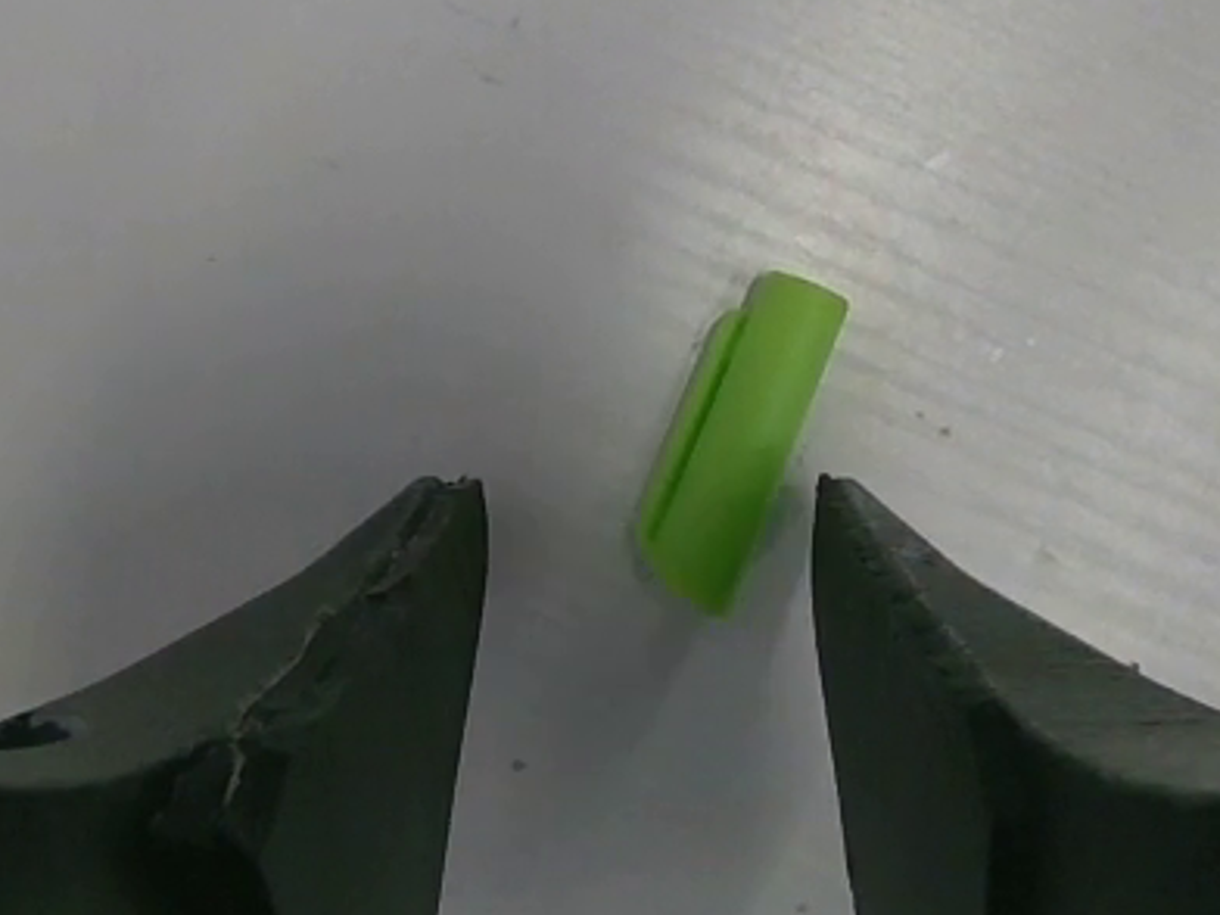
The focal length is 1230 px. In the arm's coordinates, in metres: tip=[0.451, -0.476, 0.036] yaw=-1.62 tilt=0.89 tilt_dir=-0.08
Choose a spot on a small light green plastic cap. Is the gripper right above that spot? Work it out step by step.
Small light green plastic cap: pixel (748, 396)
Where the gripper would land: (643, 507)
Error right in the picture ≈ 0.012 m
Error up in the picture ≈ 0.014 m
Picture right, in the arm's axes = (cos(yaw), sin(yaw)) = (cos(-1.62), sin(-1.62)) = (-0.049, -0.999)
Picture up, in the arm's axes = (-sin(yaw), cos(yaw)) = (0.999, -0.049)
Move = error right · picture right + error up · picture up = 0.012 · (-0.049, -0.999) + 0.014 · (0.999, -0.049) = (0.013, -0.013) m
New position = tip + move = (0.451, -0.476) + (0.013, -0.013) = (0.464, -0.489) m
Distance to move = √(0.013² + (-0.013)²) = 0.018 m
Lined up (within 0.02 m)? 0.018 < 0.02, so yes
